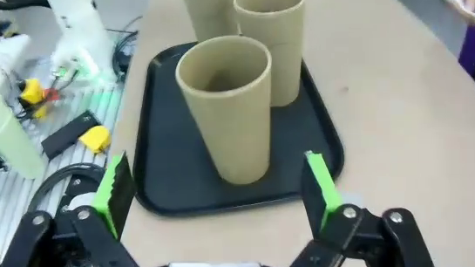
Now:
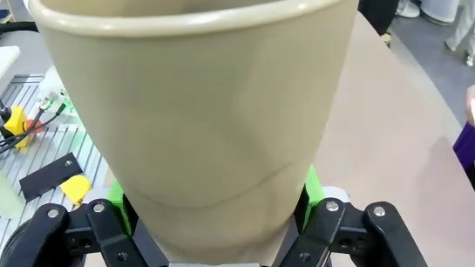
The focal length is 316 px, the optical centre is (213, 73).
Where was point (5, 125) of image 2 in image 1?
[23, 95]
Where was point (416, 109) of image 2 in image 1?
[402, 18]
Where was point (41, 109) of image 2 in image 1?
[56, 76]
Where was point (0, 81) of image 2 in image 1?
[14, 63]
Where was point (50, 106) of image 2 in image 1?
[64, 75]
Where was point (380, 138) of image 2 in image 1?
[370, 42]
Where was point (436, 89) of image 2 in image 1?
[435, 37]
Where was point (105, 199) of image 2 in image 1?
on the gripper
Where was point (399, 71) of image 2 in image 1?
out of view
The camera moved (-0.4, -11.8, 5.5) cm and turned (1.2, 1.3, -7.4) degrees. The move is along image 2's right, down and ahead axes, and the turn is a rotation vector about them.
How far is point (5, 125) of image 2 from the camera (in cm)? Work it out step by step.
In image 1: (23, 95)
Lens distortion: too large to triangulate
Depth: about 63.9 cm
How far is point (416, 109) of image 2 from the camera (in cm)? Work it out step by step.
In image 1: (402, 18)
Lens distortion: too large to triangulate
Depth: about 51.5 cm
